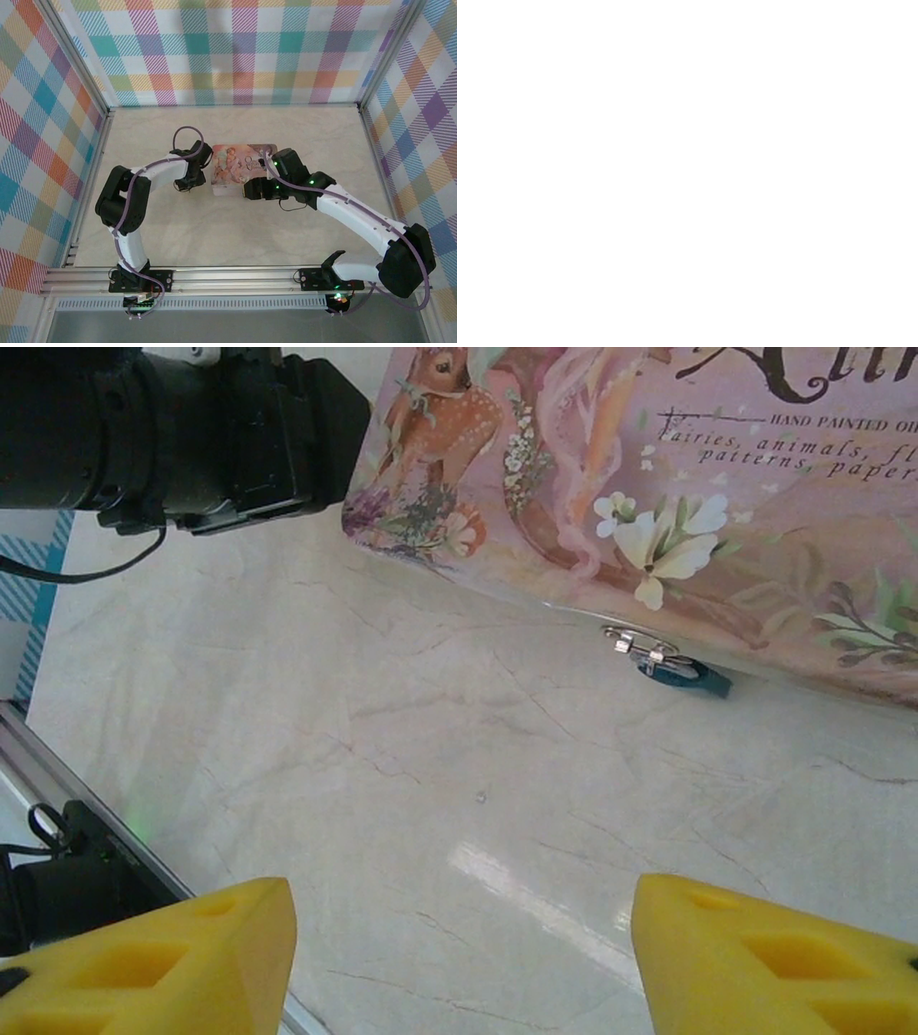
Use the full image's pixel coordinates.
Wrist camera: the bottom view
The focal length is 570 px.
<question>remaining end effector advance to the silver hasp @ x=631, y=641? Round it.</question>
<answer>Projected onto the approach axis, the distance from the fingertips to the silver hasp @ x=631, y=641 comes to 9 cm.</answer>
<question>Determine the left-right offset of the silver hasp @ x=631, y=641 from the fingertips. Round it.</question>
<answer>Laterally, the silver hasp @ x=631, y=641 lies away from the gripper tips by 5 cm to the right.</answer>
